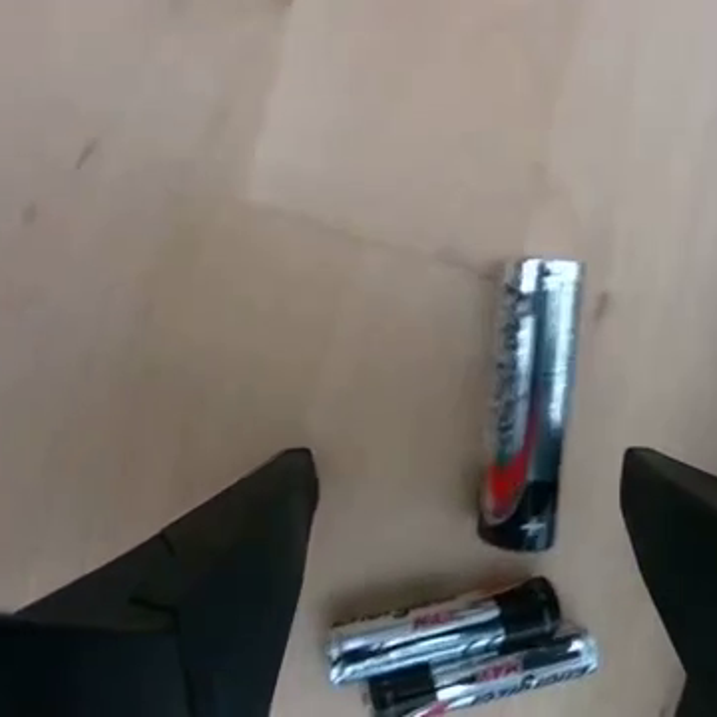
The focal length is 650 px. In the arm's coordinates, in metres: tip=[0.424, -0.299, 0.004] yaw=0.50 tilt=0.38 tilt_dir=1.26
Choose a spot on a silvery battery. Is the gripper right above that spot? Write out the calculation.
Silvery battery: at (536, 351)
Where the gripper would land: (464, 469)
Gap right in the image ≈ 0.008 m
Gap up in the image ≈ 0.021 m
Image right, in the arm's axes = (cos(yaw), sin(yaw)) = (cos(0.50), sin(0.50)) = (0.878, 0.479)
Image up, in the arm's axes = (-sin(yaw), cos(yaw)) = (-0.479, 0.878)
Move = gap right × image right + gap up × image up = 0.008 × (0.878, 0.479) + 0.021 × (-0.479, 0.878) = (-0.003, 0.022) m
New position = tip + move = (0.424, -0.299) + (-0.003, 0.022) = (0.421, -0.277) m
Length of the move = √((-0.003)² + 0.022²) = 0.022 m
Lined up (within 0.02 m)? 0.022 ≥ 0.02, so no
